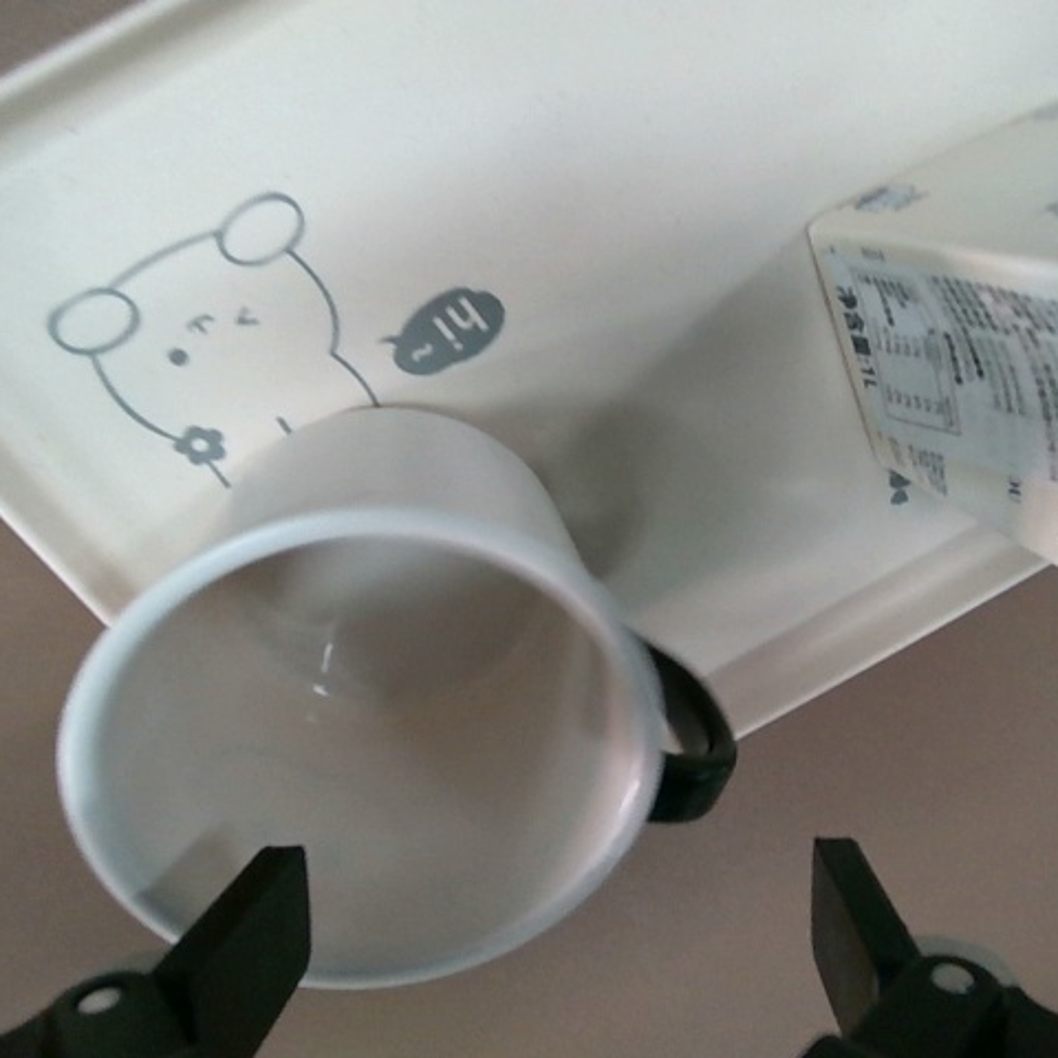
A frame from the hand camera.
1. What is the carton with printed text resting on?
a white tray
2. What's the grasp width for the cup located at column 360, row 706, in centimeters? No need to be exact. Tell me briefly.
About 10 centimetres across.
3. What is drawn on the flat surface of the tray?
A grey outline of a cartoon bear with a speech bubble saying "hi~".
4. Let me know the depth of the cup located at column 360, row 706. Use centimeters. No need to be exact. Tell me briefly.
That's 22 centimetres.
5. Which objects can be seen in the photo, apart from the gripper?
a mug, a tray and a carton
